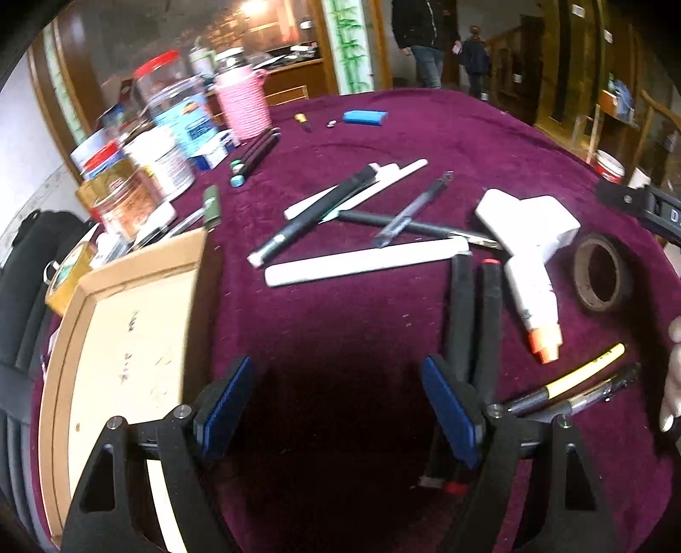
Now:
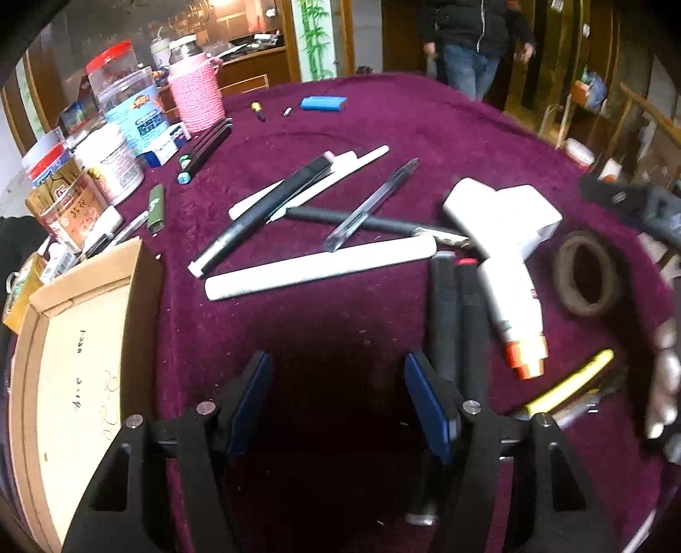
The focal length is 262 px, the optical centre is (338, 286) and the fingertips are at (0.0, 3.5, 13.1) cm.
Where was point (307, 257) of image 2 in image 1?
[358, 252]
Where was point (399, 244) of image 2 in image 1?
[436, 244]
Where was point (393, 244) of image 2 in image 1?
[432, 244]
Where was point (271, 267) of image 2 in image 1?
[325, 260]
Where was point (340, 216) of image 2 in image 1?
[385, 219]
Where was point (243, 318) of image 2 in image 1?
[299, 302]
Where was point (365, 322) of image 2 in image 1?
[408, 308]
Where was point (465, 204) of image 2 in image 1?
[494, 210]
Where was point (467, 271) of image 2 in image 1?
[491, 269]
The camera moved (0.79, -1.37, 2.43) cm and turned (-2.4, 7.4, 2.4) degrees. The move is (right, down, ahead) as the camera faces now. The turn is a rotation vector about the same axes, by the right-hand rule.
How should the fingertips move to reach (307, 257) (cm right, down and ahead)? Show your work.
In image 1: (358, 252)
Lens distortion: small
With the camera's turn undone = (358, 252) rotated by (2.4, -7.4, -2.4) degrees = (322, 241)
Shift in y = 241 - 257 = -16 px
Pixels from centre = 241 - 286 = -45 px
Depth = (focal length × move down - pixels from centre × move ahead) / shift = (262 × (-1.37) - (-45) × 2.43) / (-16) = (-358.94 - (-109.35)) / (-16) = -249.59 / (-16) = 15.6 cm
Right of the camera = (x - centre x) × depth / focal length = (307 - 338) × 15.6 / 262 = -1.8 cm
Down from the camera = (y - centre y) × depth / focal length = (257 - 286) × 15.6 / 262 = -1.7 cm
Offset = (right, down, depth) - fingertips = (-1.8, -1.7, 15.6) - (0.0, 3.5, 13.1) = (-1.8, -5.2, 2.5) cm
Between the fingers? no
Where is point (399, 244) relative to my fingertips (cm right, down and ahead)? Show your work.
In image 1: (436, 244)
Lens distortion: too large to triangulate
Estimated depth ≈ 15.4 cm
Right of the camera = (x - centre x) × depth / focal length = (399 - 338) × 15.4 / 262 = 3.6 cm
Down from the camera = (y - centre y) × depth / focal length = (244 - 286) × 15.4 / 262 = -2.5 cm
Offset = (right, down, depth) - fingertips = (3.6, -2.5, 15.4) - (0.0, 3.5, 13.1) = (3.6, -6.0, 2.3) cm
Between the fingers? no
